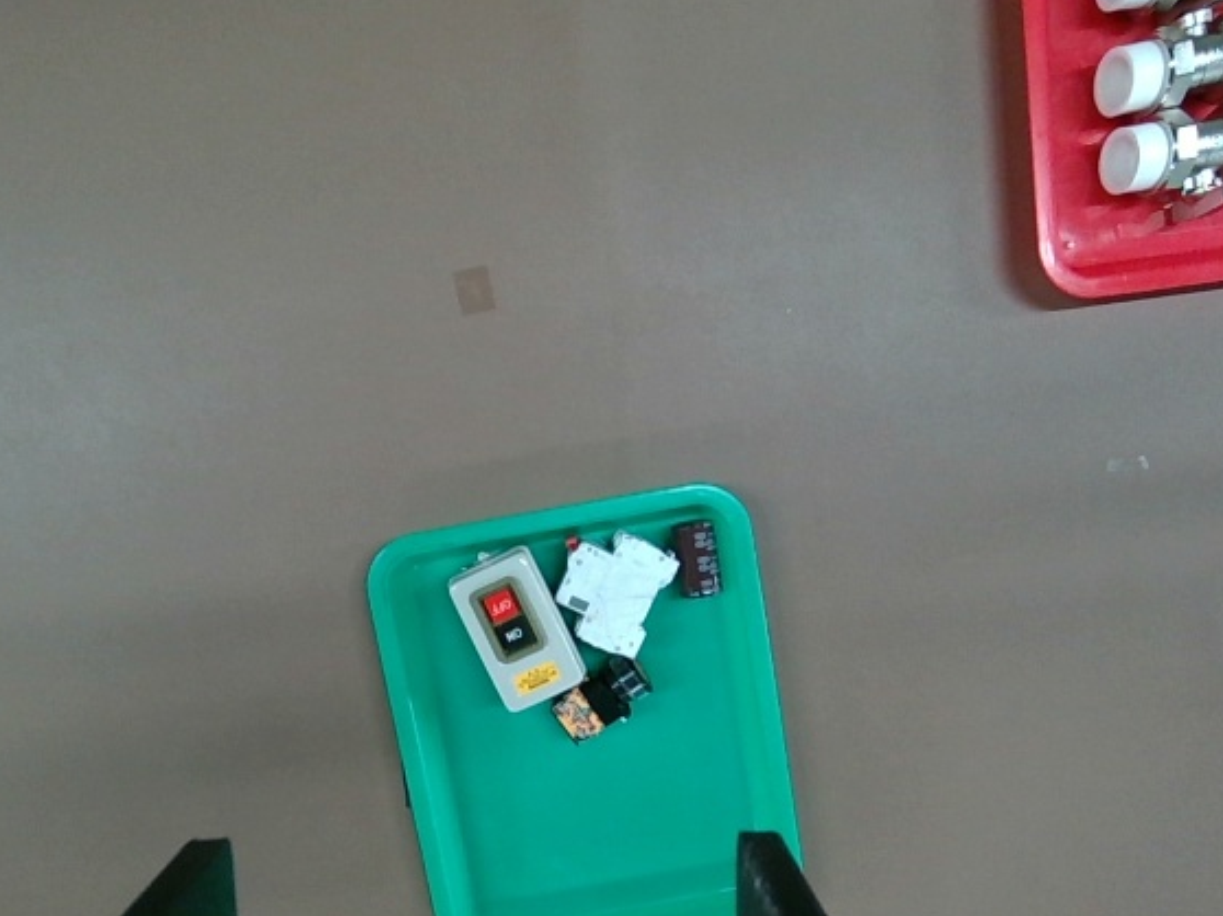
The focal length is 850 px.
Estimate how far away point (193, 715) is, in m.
0.61
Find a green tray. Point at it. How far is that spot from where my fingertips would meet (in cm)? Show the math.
Where the fingertips would meet: pixel (490, 852), depth ≈ 16.4 cm
Green tray: pixel (573, 855), depth ≈ 62.8 cm
Ahead = object depth - fingertip depth = 62.8 - 16.4 = 46.4 cm
Right of the fingertips ≈ 3.2 cm
Down from the fingertips ≈ 17.8 cm
Total distance = √(ahead² + right² + down²) = √(46.4² + 3.2² + 17.8²) = 49.8 cm
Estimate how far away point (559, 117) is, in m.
0.57
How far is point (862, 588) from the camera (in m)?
0.61
